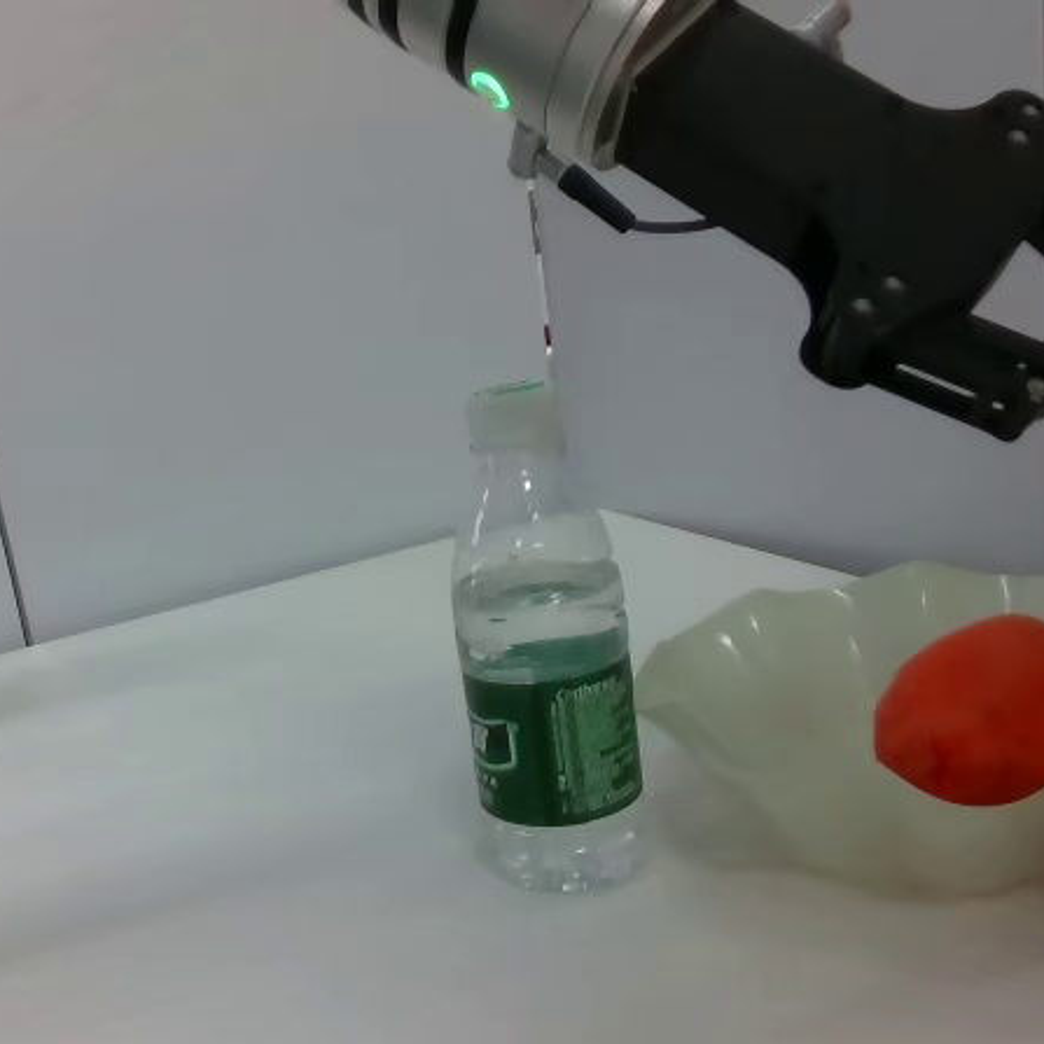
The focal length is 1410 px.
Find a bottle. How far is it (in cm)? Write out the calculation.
Position in the image: (536, 582)
Edges: (512, 387), (574, 892)
Span in pixels = √((574 - 512)² + (892 - 387)²) = 509 px
True span ≈ 17.7 cm
Distance from the camera = focal length × true span / span in pixels = 1410 × 17.7 / 509 = 49.0 cm
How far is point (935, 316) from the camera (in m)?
0.368
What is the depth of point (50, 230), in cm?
86.0
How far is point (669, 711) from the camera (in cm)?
50.9
